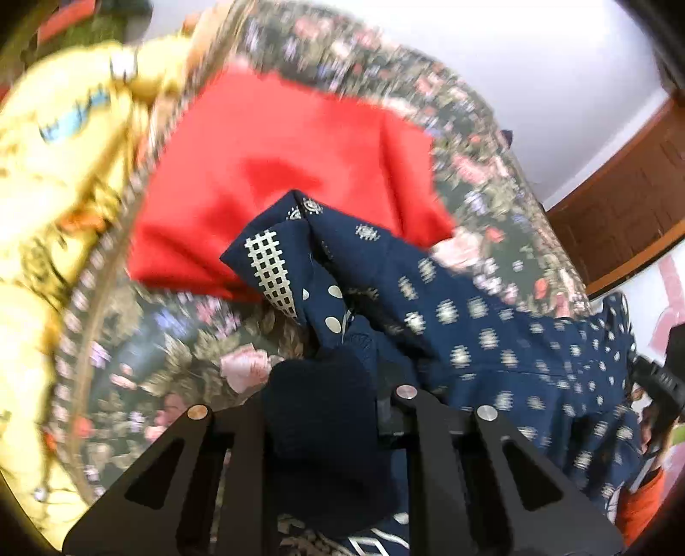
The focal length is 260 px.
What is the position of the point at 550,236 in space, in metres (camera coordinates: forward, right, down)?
(0.392, 0.407, -0.077)

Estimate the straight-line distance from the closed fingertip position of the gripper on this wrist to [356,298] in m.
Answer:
0.024

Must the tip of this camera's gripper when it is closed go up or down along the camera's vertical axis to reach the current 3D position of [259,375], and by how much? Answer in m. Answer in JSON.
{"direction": "down", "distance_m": 0.023}

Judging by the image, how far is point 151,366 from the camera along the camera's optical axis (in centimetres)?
13.7

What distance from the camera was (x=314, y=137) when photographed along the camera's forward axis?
0.205 metres

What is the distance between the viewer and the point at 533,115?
103.1 centimetres

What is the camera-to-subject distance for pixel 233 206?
15.3 cm

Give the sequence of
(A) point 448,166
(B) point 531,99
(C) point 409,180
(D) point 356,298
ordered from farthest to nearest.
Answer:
1. (B) point 531,99
2. (A) point 448,166
3. (C) point 409,180
4. (D) point 356,298

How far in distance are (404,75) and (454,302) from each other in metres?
0.457

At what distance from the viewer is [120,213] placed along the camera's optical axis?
0.531 feet

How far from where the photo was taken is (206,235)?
0.146m

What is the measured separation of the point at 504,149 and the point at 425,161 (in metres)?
0.470

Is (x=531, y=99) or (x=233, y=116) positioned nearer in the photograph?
(x=233, y=116)

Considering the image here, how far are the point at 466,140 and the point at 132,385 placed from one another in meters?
0.479

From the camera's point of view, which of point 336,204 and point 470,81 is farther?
point 470,81

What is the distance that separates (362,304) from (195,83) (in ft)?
1.079

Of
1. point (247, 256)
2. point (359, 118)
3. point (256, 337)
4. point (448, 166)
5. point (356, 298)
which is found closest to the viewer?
point (247, 256)

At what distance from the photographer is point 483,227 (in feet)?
0.714

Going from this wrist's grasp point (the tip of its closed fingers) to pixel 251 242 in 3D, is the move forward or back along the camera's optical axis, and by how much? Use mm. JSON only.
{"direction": "back", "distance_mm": 22}

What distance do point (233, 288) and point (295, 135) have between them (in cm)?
13.2

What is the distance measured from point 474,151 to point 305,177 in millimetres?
308

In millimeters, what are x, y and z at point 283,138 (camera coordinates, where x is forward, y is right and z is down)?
(184, -47, -108)

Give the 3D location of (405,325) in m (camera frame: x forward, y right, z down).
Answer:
(0.128, 0.032, 0.025)

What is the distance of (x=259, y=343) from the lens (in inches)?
6.33

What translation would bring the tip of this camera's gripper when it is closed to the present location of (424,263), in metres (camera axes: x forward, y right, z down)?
(0.010, 0.045, -0.041)

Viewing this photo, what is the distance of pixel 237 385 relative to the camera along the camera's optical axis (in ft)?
0.434

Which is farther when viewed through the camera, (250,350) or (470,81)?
(470,81)
